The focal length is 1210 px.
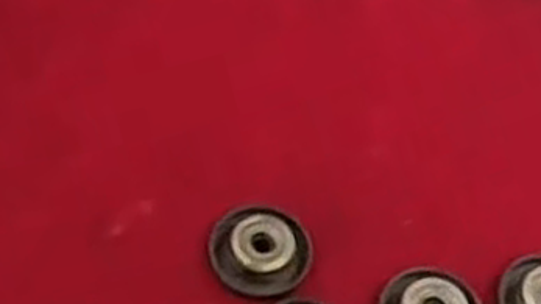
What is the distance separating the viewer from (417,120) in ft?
1.464

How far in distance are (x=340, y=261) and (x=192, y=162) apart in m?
0.063

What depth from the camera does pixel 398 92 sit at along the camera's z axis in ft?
1.474

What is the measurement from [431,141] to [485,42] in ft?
0.162

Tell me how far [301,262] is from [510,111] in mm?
105

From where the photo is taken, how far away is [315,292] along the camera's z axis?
1.322 ft

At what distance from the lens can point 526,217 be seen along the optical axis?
0.435 metres

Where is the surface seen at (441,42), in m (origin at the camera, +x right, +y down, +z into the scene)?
(0.064, -0.041, 0.463)

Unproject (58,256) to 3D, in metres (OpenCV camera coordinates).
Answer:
(-0.071, 0.035, 0.403)

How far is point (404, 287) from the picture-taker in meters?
0.398

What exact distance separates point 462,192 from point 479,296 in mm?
43

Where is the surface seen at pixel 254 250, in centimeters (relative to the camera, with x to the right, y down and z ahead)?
(-0.5, 3.3, 40.1)

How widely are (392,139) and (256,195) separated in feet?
0.181

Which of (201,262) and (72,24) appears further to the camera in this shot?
(72,24)

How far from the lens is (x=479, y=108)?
1.485ft

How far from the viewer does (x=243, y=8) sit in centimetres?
45.6

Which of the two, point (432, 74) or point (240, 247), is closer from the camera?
point (240, 247)

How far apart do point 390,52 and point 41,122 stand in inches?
5.19

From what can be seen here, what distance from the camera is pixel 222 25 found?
0.452m

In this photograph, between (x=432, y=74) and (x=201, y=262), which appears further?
(x=432, y=74)

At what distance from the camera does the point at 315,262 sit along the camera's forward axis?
408 mm
